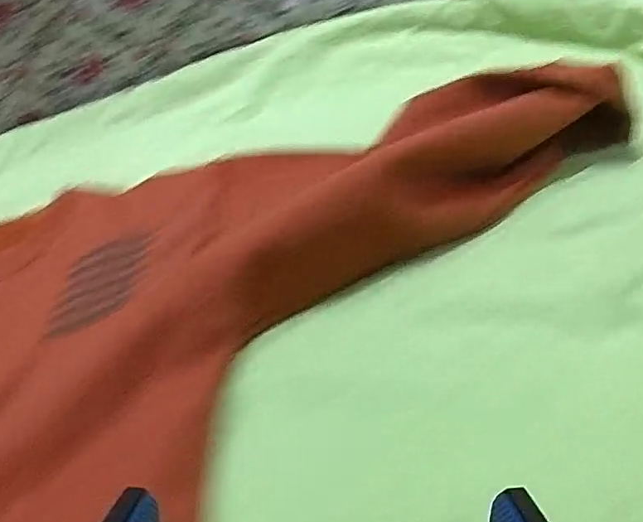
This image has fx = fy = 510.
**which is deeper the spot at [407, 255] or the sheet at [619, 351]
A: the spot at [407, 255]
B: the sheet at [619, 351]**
A: the spot at [407, 255]

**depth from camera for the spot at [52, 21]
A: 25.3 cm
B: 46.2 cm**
B: 46.2 cm

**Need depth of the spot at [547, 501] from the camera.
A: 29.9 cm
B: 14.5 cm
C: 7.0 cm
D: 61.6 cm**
B: 14.5 cm

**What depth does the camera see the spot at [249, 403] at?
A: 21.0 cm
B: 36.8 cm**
A: 21.0 cm

